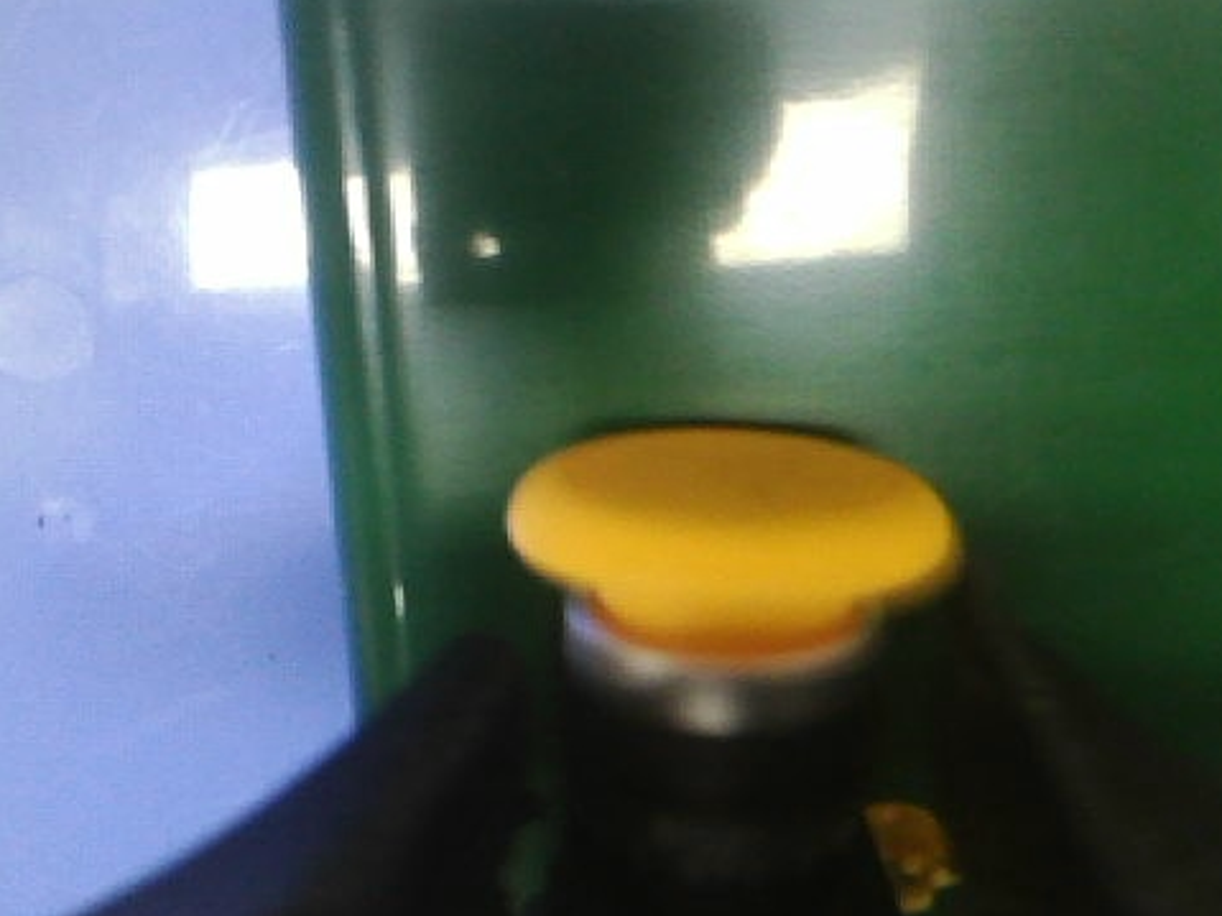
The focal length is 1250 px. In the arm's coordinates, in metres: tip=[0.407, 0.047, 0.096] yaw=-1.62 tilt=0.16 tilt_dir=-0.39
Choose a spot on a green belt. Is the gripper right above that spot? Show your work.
Green belt: at (1139, 373)
Spot straight below the gripper: (726, 784)
Error right in the image ~ 0.039 m
Error up in the image ~ 0.038 m
Image right, in the arm's axes = (cos(yaw), sin(yaw)) = (cos(-1.62), sin(-1.62)) = (-0.049, -0.999)
Image up, in the arm's axes = (-sin(yaw), cos(yaw)) = (0.999, -0.049)
Move = error right * image right + error up * image up = 0.039 * (-0.049, -0.999) + 0.038 * (0.999, -0.049) = (0.036, -0.041) m
New position = tip + move = (0.407, 0.047) + (0.036, -0.041) = (0.443, 0.006) m
Distance to move = sqrt(0.036**2 + (-0.041)**2) = 0.055 m
Lined up (within 0.02 m)? 0.055 >= 0.02, so no
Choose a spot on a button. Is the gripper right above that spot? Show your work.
Button: at (730, 534)
Spot straight below the gripper: (726, 784)
Error right in the image ~ -0.001 m
Error up in the image ~ 0.028 m
Image right, in the arm's axes = (cos(yaw), sin(yaw)) = (cos(-1.62), sin(-1.62)) = (-0.049, -0.999)
Image up, in the arm's axes = (-sin(yaw), cos(yaw)) = (0.999, -0.049)
Move = error right * image right + error up * image up = -0.001 * (-0.049, -0.999) + 0.028 * (0.999, -0.049) = (0.028, 0.000) m
New position = tip + move = (0.407, 0.047) + (0.028, 0.000) = (0.435, 0.047) m
Distance to move = sqrt(0.028**2 + 0.000**2) = 0.028 m
Lined up (within 0.02 m)? 0.028 >= 0.02, so no
